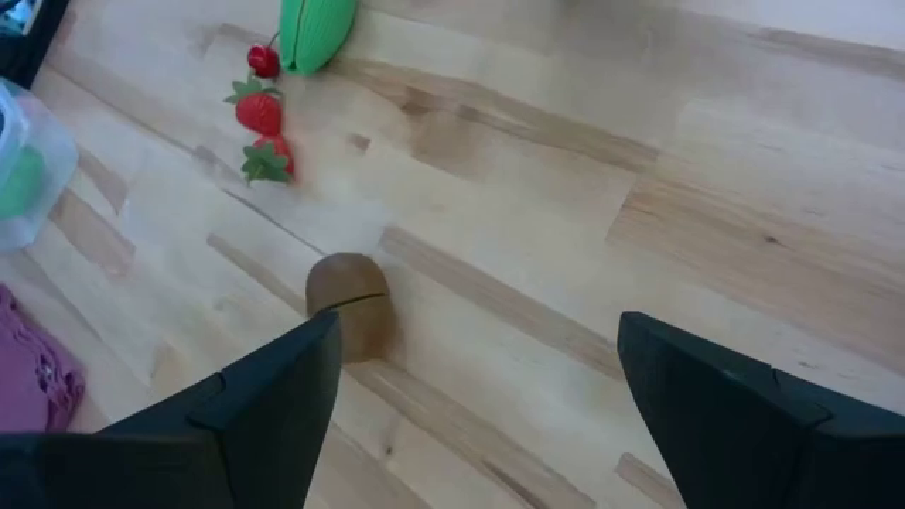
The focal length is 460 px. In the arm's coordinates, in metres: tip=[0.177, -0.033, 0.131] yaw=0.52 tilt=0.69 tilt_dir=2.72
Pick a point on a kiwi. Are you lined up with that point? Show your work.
Kiwi: at (351, 294)
Spot straight below the gripper: (594, 333)
Gap right in the image: about -0.123 m
Gap up in the image: about 0.022 m
Image right, in the arm's axes = (cos(yaw), sin(yaw)) = (cos(0.52), sin(0.52)) = (0.868, 0.497)
Image up, in the arm's axes = (-sin(yaw), cos(yaw)) = (-0.497, 0.868)
Move = gap right * image right + gap up * image up = -0.123 * (0.868, 0.497) + 0.022 * (-0.497, 0.868) = (-0.118, -0.042) m
Goal = tip + move = (0.177, -0.033) + (-0.118, -0.042) = (0.059, -0.075) m
Length of the move = sqrt((-0.118)^2 + (-0.042)^2) = 0.125 m
Lined up (within 0.02 m)? 0.125 >= 0.02, so no
